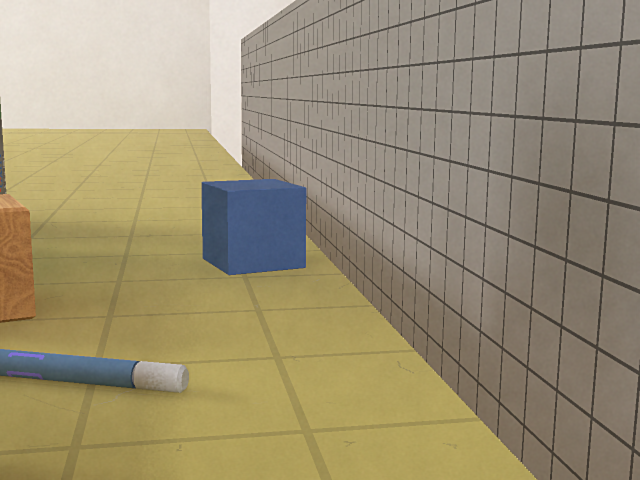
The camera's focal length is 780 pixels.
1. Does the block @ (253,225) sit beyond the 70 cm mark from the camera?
no
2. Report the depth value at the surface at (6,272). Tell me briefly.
28.3 cm, roughly.
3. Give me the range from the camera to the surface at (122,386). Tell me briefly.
That's 22.3 cm.
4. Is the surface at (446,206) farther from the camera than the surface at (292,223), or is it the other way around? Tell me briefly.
The surface at (446,206) is more distant.
